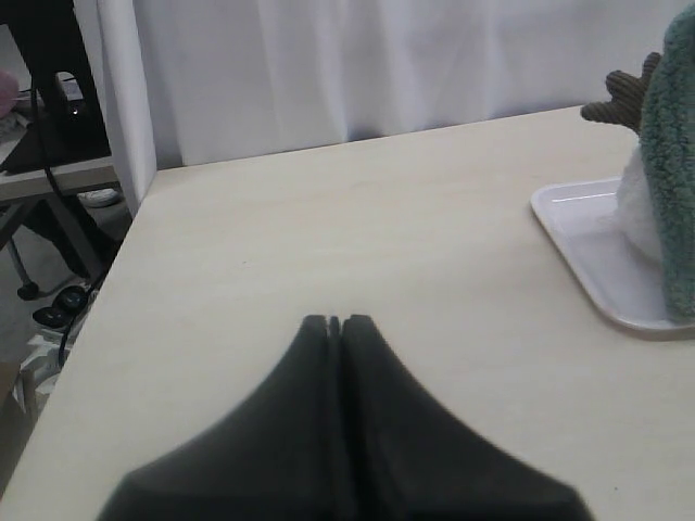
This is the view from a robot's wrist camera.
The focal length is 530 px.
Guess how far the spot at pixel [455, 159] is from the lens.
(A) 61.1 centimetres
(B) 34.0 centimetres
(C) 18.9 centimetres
A
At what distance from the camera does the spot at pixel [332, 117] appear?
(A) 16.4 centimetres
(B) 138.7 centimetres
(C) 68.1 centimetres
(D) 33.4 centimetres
C
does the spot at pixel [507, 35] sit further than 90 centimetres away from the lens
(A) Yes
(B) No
B
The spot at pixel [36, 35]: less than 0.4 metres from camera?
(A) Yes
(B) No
B
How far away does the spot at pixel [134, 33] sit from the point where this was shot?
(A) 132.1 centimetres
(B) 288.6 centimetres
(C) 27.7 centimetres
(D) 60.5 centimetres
D
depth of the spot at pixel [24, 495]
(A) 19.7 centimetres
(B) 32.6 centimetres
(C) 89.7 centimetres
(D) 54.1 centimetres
B
